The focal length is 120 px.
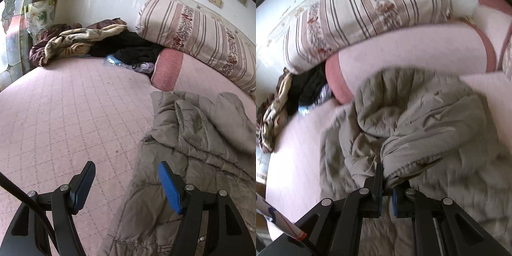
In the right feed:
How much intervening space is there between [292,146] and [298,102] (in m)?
0.278

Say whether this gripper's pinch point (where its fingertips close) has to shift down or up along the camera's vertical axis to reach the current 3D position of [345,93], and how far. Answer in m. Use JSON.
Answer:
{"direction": "up", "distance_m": 0.189}

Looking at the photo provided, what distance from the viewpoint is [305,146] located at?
0.399 m

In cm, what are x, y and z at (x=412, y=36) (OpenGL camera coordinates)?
(10.2, 34.5, -35.0)

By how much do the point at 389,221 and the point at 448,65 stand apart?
0.523m

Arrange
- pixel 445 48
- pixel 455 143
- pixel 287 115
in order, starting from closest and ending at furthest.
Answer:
pixel 455 143 → pixel 445 48 → pixel 287 115

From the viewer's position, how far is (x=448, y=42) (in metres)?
0.330

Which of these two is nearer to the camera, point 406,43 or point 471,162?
point 471,162

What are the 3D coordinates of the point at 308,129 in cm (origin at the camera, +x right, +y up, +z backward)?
(-32.5, -0.3, -44.6)

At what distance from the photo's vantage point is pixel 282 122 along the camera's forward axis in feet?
1.785

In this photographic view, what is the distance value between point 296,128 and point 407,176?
59.7 centimetres

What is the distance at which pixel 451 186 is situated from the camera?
0.603 ft

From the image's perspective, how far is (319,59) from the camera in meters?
0.436

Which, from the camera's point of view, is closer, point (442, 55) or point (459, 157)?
point (459, 157)

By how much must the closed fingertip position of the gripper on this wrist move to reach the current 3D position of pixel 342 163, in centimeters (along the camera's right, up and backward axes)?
(-9.3, -3.2, -11.7)

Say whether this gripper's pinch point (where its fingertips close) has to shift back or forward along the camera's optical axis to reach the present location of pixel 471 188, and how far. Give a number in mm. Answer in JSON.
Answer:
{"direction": "forward", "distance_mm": 36}

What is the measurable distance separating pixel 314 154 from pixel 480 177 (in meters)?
0.472

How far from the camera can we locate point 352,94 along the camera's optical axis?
47.7cm

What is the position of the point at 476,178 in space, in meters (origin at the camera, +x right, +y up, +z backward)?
(0.183, -0.096, -0.173)

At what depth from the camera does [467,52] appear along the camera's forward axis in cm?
32.9

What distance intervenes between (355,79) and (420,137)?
1.348 ft

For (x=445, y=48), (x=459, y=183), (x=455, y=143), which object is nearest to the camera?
(x=455, y=143)

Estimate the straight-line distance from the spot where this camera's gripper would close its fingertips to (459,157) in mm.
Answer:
168

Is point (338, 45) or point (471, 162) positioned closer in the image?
point (471, 162)

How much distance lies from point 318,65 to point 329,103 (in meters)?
0.215

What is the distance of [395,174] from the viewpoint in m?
0.085

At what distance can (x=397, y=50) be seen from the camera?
0.373 m
